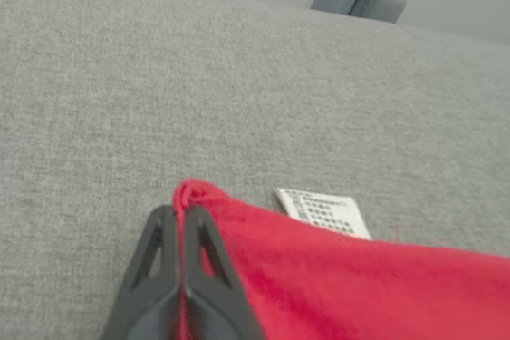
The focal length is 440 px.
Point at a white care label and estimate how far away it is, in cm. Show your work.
Pixel: (324, 210)
Edge pixels: (277, 197), (362, 219)
Apparent size = √((362 - 277)² + (219 - 197)²) = 88 px
Actual size ≈ 2.8 cm
Distance from the camera = focal length × actual size / apparent size = 440 × 2.8 / 88 = 14.0 cm
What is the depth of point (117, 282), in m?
0.112
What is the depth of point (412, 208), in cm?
14.9
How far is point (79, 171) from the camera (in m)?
0.132
